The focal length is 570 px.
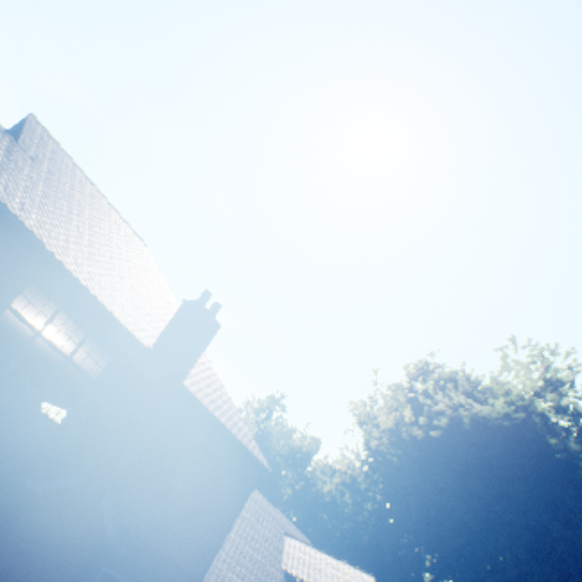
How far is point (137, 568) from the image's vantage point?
13.8 metres

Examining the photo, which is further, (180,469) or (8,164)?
(180,469)

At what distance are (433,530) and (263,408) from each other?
25.7 metres

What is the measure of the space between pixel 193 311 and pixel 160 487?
488 inches

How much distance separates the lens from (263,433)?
70312 mm

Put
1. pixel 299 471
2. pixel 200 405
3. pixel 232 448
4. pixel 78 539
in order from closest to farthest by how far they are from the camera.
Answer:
1. pixel 78 539
2. pixel 200 405
3. pixel 232 448
4. pixel 299 471

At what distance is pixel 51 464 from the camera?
11844 mm

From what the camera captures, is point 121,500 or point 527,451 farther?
point 527,451

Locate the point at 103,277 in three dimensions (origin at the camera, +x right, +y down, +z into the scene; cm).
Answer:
(-464, -32, 1355)

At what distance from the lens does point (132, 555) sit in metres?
13.7

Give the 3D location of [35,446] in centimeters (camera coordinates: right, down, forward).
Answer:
(-552, 335, 1170)

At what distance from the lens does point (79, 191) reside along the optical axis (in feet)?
52.9

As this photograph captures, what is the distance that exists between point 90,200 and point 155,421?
23.7 feet

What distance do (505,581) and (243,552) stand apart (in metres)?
40.9

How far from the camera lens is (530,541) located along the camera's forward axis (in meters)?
41.2

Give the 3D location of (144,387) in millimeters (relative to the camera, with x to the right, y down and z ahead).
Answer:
(-3472, 2253, 13062)

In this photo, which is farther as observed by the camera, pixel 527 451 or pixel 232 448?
pixel 527 451

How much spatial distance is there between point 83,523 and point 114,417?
232cm

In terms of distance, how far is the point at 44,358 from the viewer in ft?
65.8

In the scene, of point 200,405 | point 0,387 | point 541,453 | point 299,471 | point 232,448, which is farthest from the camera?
point 299,471

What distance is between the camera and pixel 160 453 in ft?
72.2

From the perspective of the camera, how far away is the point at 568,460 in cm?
4188

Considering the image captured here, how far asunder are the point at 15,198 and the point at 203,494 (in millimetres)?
10354
